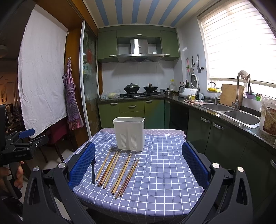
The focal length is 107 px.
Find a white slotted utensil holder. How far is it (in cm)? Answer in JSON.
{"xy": [129, 133], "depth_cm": 48.6}
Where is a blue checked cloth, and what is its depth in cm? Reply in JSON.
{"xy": [163, 172], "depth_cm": 35.3}
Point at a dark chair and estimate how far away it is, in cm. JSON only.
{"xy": [55, 137], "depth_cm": 113.3}
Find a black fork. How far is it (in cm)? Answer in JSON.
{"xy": [93, 169], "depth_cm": 37.2}
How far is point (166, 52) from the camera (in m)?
1.92
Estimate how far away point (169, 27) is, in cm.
173.6
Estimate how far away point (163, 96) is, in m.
2.03
